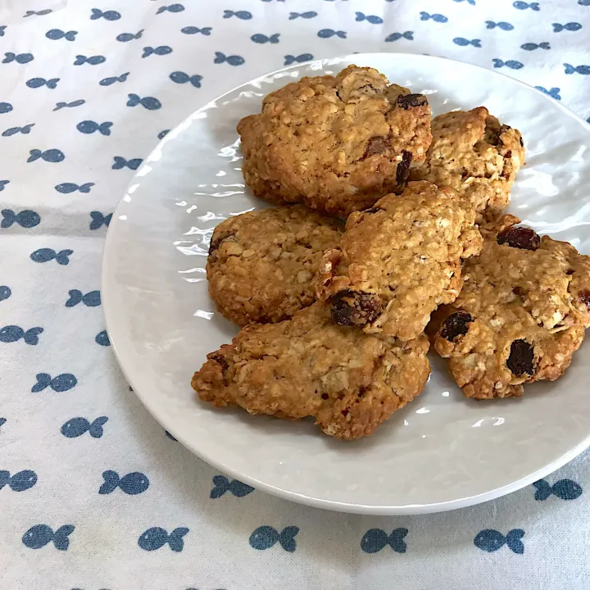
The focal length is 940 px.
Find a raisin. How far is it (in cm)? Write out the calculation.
Location: (355, 308)
Endpoints: (330, 307), (382, 309)
Apparent size = sqrt((382 - 330)^2 + (309 - 307)^2) = 52 px
Actual size ≈ 1.8 cm
Depth = focal length * actual size / apparent size = 940 * 1.8 / 52 = 32.5 cm
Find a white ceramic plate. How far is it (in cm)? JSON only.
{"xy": [437, 419], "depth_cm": 32.6}
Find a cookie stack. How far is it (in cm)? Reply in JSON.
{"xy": [385, 259], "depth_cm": 33.4}
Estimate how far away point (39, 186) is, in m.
0.430
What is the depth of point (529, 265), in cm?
34.5
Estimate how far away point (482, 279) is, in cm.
34.8
